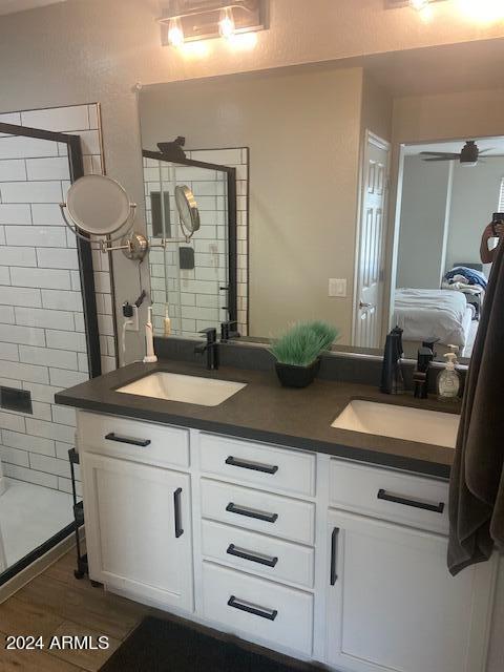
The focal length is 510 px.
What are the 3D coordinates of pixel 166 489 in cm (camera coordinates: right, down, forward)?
(-30, 54, 177)

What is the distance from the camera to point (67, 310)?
8.57 ft

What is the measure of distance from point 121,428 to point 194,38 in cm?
151

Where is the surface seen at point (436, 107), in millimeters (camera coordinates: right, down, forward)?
(641, -795, 1767)

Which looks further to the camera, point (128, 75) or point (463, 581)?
point (128, 75)

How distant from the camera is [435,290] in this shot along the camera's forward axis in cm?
195

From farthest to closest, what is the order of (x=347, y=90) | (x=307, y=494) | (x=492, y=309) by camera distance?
(x=347, y=90) > (x=307, y=494) > (x=492, y=309)

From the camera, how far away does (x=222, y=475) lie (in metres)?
1.66

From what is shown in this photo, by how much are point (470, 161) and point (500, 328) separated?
2.84ft

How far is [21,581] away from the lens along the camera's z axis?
2.18 meters

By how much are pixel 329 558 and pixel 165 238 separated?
4.88 ft

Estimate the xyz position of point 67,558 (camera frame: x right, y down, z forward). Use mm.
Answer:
(-854, 1029, 2352)

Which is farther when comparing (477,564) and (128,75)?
(128,75)

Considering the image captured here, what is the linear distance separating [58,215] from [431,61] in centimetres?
181

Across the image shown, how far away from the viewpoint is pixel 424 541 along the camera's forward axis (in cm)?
140

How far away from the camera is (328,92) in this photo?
1.88 meters

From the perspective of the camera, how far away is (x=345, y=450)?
4.67ft

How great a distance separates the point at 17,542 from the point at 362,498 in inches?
71.0

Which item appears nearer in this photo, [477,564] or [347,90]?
[477,564]

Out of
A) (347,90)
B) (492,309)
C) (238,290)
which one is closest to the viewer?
(492,309)

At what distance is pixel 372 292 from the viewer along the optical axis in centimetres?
198

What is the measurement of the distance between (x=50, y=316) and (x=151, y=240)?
0.77 metres

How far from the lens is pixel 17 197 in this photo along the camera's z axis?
2.61m
